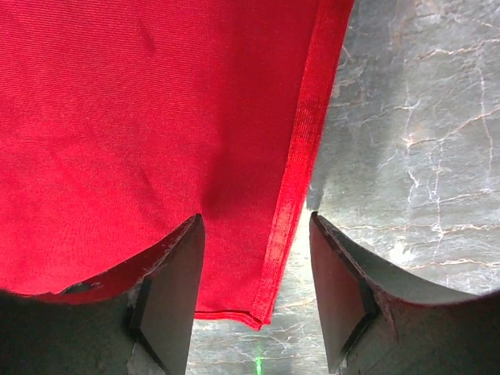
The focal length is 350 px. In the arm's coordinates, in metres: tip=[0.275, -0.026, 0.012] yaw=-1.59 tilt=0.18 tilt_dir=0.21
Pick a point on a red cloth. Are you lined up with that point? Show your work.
Red cloth: at (122, 105)
Spot straight below the gripper: (257, 209)
Error right in the image ≈ -0.047 m
Error up in the image ≈ 0.051 m
Image right, in the arm's axes = (cos(yaw), sin(yaw)) = (cos(-1.59), sin(-1.59)) = (-0.019, -1.000)
Image up, in the arm's axes = (-sin(yaw), cos(yaw)) = (1.000, -0.019)
Move = error right × image right + error up × image up = -0.047 × (-0.019, -1.000) + 0.051 × (1.000, -0.019) = (0.052, 0.046) m
Goal = tip + move = (0.275, -0.026) + (0.052, 0.046) = (0.327, 0.020) m
Distance to move = √(0.052² + 0.046²) = 0.069 m
Lined up (within 0.02 m)? 0.069 ≥ 0.02, so no
